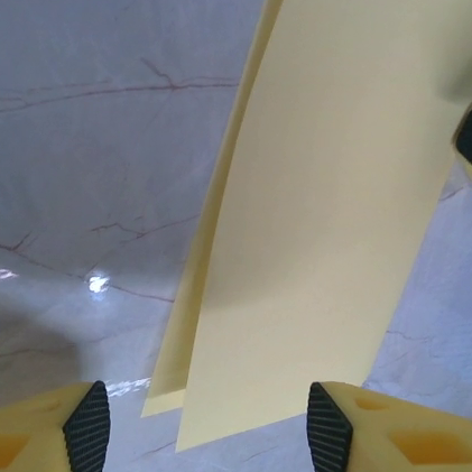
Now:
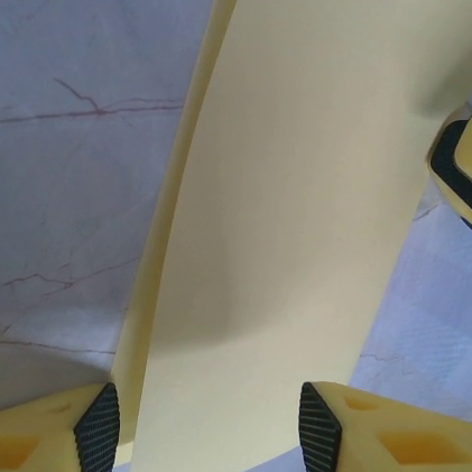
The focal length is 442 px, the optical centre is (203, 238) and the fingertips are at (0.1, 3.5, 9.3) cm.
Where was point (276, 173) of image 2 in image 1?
[314, 146]
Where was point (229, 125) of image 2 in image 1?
[276, 101]
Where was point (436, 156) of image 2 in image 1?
[461, 138]
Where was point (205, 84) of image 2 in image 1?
[257, 65]
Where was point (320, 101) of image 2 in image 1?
[353, 83]
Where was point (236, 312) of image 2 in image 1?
[273, 275]
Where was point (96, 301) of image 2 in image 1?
[161, 251]
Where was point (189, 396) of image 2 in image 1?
[233, 352]
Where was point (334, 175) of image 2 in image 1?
[365, 152]
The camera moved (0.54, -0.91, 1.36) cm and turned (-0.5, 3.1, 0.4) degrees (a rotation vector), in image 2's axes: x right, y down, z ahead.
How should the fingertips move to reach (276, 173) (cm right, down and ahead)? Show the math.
In image 1: (314, 146)
Lens distortion: small
Without the rotation = (314, 146) rotated by (0.5, -3.1, -0.4) degrees = (288, 142)
Disparity in y = 142 - 173 = -31 px
Pixels from centre = 142 - 238 = -96 px
Depth = (focal length * move down - pixels from centre * move ahead) / disparity = (442 * (-0.91) - (-96) * 1.36) / (-31) = (-402.22 - (-130.56)) / (-31) = -271.66 / (-31) = 8.8 cm
Right of the camera = (x - centre x) * depth / focal length = (276 - 203) * 8.8 / 442 = 1.5 cm
Down from the camera = (y - centre y) * depth / focal length = (173 - 238) * 8.8 / 442 = -1.3 cm
Offset = (right, down, depth) - fingertips = (1.5, -1.3, 8.8) - (0.1, 3.5, 9.3) = (1.4, -4.8, -0.5) cm
Between the fingers? no
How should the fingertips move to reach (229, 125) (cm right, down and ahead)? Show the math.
In image 1: (276, 101)
Lens distortion: small
Without the rotation = (276, 101) rotated by (0.5, -3.1, -0.4) degrees = (251, 97)
Disparity in y = 97 - 125 = -28 px
Pixels from centre = 97 - 238 = -141 px
Depth = (focal length * move down - pixels from centre * move ahead) / disparity = (442 * (-0.91) - (-141) * 1.36) / (-28) = (-402.22 - (-191.76)) / (-28) = -210.46 / (-28) = 7.5 cm
Right of the camera = (x - centre x) * depth / focal length = (229 - 203) * 7.5 / 442 = 0.4 cm
Down from the camera = (y - centre y) * depth / focal length = (125 - 238) * 7.5 / 442 = -1.9 cm
Offset = (right, down, depth) - fingertips = (0.4, -1.9, 7.5) - (0.1, 3.5, 9.3) = (0.3, -5.4, -1.8) cm
Between the fingers? no
